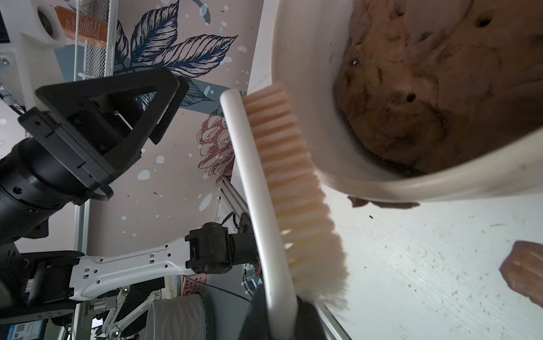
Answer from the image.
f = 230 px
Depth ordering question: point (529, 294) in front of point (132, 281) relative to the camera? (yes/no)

Yes

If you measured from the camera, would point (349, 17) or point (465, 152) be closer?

Point (465, 152)

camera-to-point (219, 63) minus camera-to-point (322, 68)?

471 millimeters

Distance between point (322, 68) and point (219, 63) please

551 millimeters

